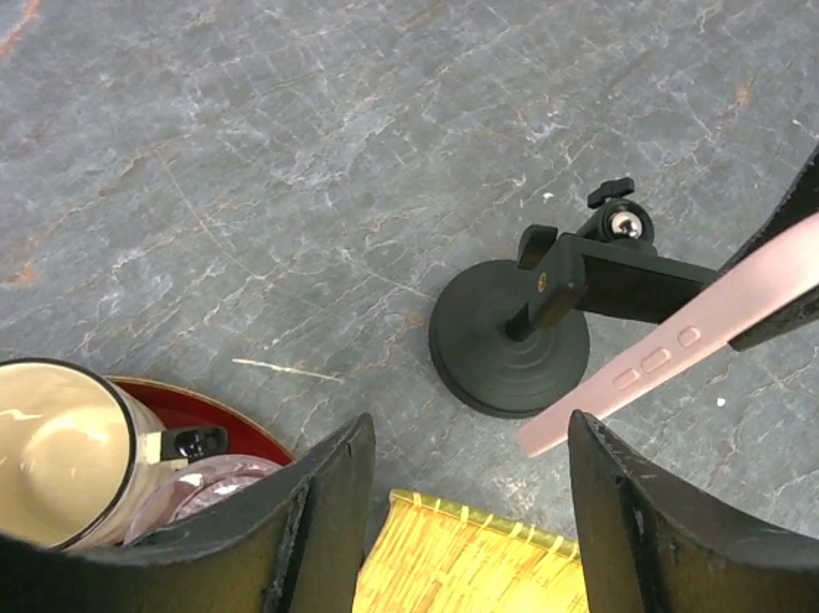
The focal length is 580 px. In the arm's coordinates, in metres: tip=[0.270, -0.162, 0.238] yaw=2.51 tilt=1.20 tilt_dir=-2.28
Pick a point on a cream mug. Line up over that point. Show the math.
Cream mug: pixel (85, 450)
Spot straight below the gripper: (410, 487)
Gap right in the picture ≈ -0.180 m
Gap up in the picture ≈ 0.019 m
Picture right, in the arm's axes = (cos(yaw), sin(yaw)) = (cos(2.51), sin(2.51)) = (-0.807, 0.590)
Picture up, in the arm's axes = (-sin(yaw), cos(yaw)) = (-0.590, -0.807)
Move = gap right · picture right + gap up · picture up = -0.180 · (-0.807, 0.590) + 0.019 · (-0.590, -0.807) = (0.134, -0.122) m
Target = tip + move = (0.270, -0.162) + (0.134, -0.122) = (0.404, -0.284) m
Distance to move = √(0.134² + (-0.122)²) = 0.181 m
Lined up already (within 0.02 m)? 0.181 ≥ 0.02, so no
